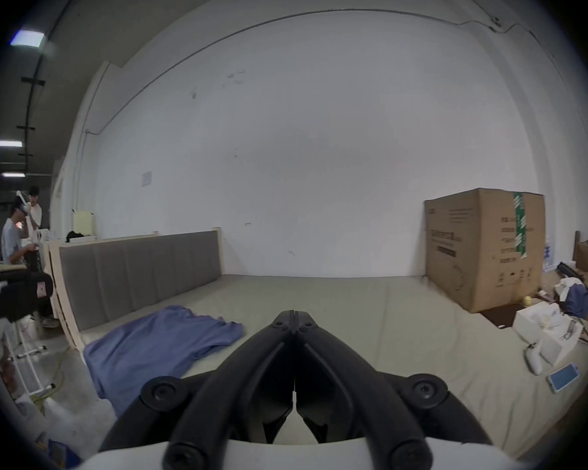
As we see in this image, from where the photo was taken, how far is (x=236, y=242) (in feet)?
4.695

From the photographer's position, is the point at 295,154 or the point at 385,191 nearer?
the point at 385,191

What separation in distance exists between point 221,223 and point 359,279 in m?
1.111

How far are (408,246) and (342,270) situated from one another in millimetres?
476

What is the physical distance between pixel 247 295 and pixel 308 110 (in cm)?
132.9

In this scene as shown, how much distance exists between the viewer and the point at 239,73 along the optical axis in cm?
132.3

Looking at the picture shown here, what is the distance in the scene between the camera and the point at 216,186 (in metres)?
1.443

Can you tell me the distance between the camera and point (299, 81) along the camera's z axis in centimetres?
120.4

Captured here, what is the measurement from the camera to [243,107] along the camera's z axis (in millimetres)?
1336

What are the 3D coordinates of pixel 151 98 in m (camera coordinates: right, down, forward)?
(-1.940, -1.870, 1.628)

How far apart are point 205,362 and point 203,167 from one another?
1509mm

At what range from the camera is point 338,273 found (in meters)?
1.249

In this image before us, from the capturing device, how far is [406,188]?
1.091m

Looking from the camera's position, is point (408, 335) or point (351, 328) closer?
point (408, 335)

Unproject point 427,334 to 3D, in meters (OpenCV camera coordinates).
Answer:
(0.442, 0.327, 0.465)

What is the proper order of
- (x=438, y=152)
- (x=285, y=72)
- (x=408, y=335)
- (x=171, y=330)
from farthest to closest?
(x=285, y=72) → (x=438, y=152) → (x=171, y=330) → (x=408, y=335)

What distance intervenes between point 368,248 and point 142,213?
7.671 ft

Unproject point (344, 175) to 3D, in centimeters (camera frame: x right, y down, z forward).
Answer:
(33.5, -39.6, 119.3)

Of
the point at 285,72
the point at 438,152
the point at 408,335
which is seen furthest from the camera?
the point at 285,72

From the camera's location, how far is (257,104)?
130.6 centimetres

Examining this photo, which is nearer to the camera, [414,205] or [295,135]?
[414,205]

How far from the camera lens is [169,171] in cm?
157.0

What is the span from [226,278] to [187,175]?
3.310 ft
